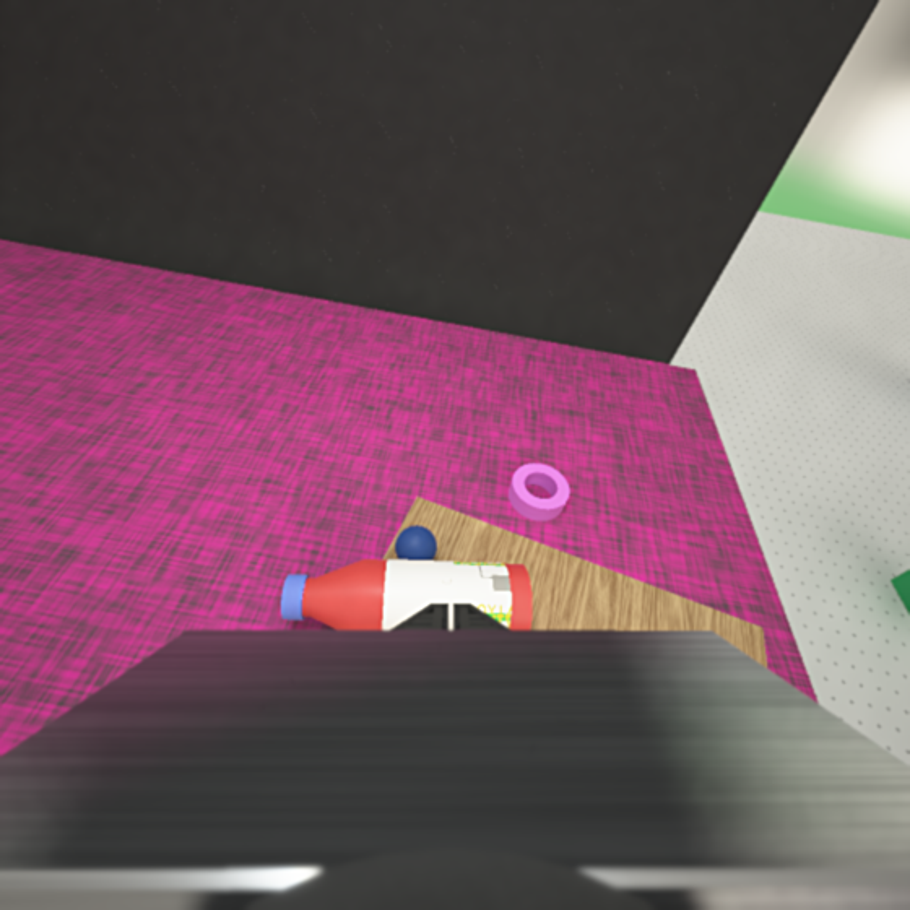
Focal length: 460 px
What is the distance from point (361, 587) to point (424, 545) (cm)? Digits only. 7
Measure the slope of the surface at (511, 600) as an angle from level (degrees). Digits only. 23
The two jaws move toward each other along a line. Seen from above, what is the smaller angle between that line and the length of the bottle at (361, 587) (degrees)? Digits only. 2
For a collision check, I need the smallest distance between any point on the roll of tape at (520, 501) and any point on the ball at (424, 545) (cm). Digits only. 9
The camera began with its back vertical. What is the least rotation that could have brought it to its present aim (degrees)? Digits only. 47
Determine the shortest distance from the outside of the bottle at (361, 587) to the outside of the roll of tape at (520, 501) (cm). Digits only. 7
